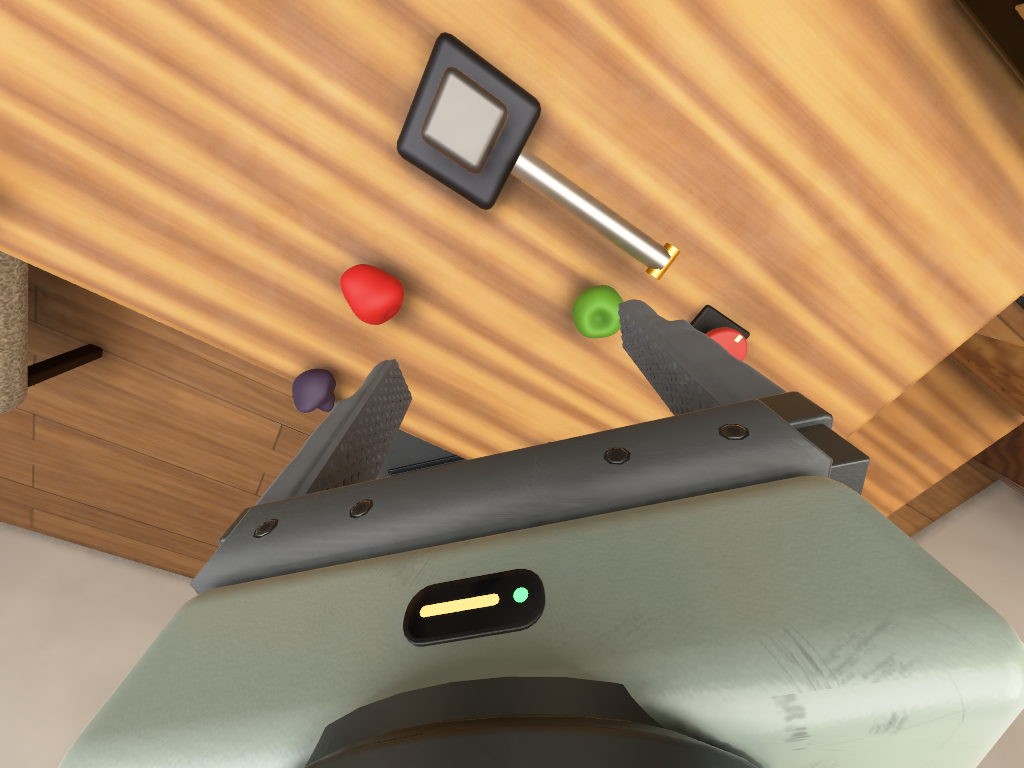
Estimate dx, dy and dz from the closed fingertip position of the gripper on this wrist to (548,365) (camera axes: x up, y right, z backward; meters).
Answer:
(0.007, 0.046, -0.269)

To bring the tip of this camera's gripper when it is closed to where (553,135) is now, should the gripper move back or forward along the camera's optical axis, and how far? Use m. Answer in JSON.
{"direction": "forward", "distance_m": 0.160}

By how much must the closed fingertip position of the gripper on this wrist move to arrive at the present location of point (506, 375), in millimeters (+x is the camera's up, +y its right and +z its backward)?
(-5, -6, -274)

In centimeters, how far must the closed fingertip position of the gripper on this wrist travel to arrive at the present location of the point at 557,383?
28.7

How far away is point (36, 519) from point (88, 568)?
0.933 ft

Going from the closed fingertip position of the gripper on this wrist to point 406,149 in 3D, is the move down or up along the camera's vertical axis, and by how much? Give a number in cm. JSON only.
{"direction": "up", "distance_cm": 19.1}

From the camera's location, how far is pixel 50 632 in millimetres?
1374

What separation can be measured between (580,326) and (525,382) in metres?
0.114

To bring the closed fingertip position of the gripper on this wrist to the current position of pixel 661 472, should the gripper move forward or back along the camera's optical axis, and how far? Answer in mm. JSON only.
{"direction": "back", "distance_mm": 123}

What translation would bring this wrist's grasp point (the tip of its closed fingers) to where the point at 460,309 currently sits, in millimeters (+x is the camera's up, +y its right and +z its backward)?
(69, -57, -235)

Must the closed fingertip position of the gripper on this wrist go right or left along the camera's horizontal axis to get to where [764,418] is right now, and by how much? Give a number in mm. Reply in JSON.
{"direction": "right", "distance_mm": 47}

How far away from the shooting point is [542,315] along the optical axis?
1.394 ft

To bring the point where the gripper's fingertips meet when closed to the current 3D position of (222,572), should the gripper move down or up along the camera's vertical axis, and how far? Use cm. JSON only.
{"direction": "down", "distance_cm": 4.9}

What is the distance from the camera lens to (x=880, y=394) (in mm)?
480

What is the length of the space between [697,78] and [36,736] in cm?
236.4

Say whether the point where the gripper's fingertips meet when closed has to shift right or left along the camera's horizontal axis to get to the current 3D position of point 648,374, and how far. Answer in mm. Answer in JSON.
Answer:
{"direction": "right", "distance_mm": 56}

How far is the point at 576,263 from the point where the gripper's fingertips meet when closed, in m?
0.253

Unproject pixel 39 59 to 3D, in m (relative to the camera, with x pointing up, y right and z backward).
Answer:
(0.276, -0.402, -0.315)

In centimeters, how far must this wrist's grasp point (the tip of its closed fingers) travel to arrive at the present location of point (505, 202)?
24.9

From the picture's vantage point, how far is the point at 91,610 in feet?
4.827
